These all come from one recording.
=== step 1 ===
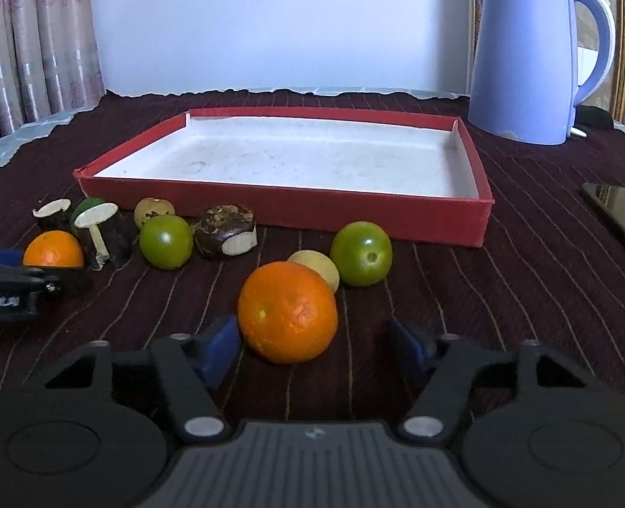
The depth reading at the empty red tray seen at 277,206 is 23.7 centimetres.
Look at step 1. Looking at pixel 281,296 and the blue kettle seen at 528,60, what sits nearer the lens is pixel 281,296.
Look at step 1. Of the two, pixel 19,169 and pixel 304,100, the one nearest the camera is pixel 19,169.
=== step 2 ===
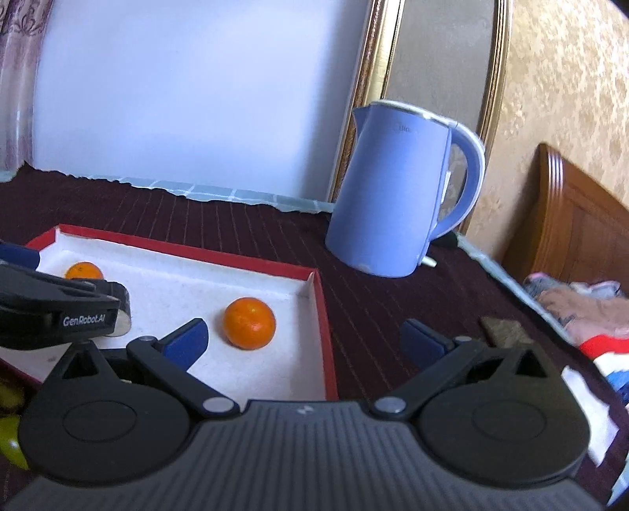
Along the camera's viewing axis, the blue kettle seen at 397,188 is 36.2 centimetres out.
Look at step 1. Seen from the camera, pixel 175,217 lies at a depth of 21.6 centimetres.
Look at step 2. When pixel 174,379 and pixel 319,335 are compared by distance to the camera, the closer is pixel 174,379.
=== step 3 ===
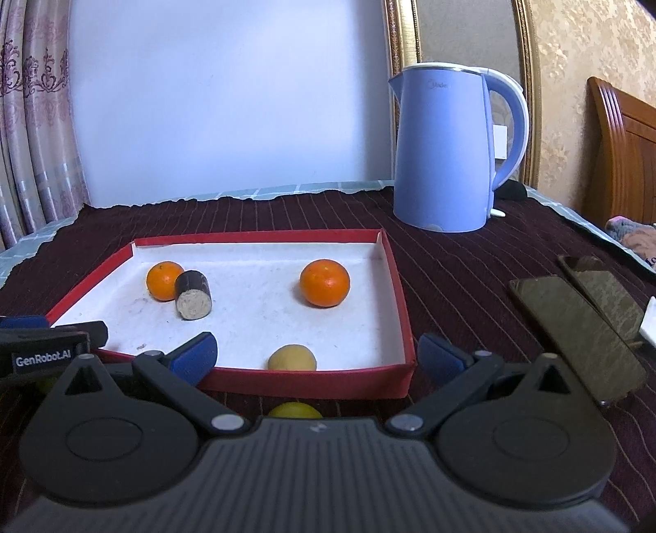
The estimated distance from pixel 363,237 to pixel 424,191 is 13.7 centimetres.
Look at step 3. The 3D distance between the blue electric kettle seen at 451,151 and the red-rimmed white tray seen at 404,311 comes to 26.2 centimetres.
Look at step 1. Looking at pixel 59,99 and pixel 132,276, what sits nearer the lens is pixel 132,276.
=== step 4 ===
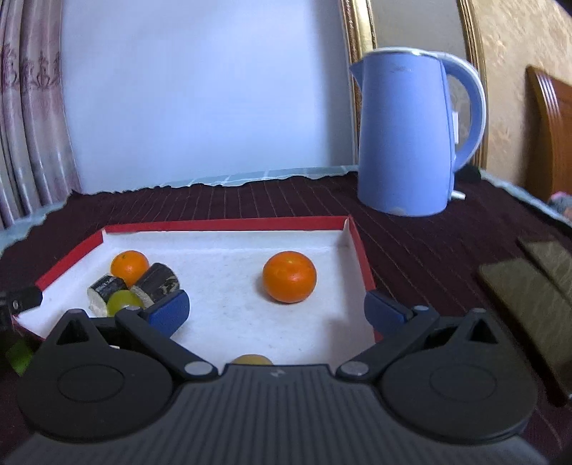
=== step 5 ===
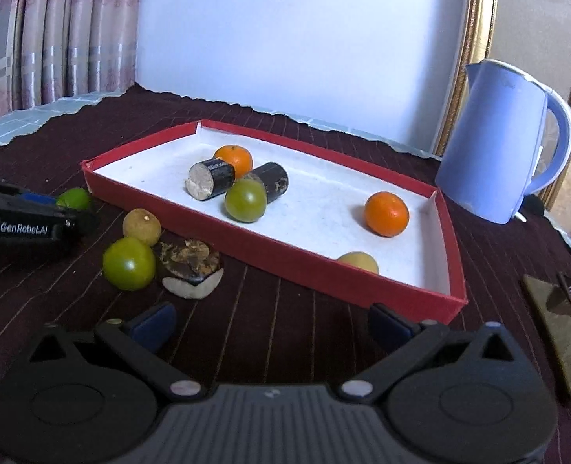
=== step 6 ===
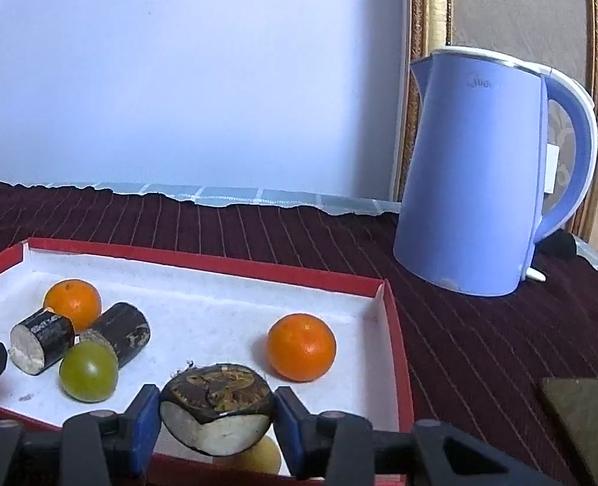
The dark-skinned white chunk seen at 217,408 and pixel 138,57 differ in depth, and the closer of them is the dark-skinned white chunk seen at 217,408.
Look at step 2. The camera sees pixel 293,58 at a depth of 68.6 centimetres.
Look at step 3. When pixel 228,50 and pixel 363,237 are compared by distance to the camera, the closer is pixel 363,237.
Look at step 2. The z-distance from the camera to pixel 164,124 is 76.2 centimetres.
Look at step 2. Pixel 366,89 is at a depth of 62.2 centimetres.
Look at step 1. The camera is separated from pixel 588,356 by 13.9 centimetres.
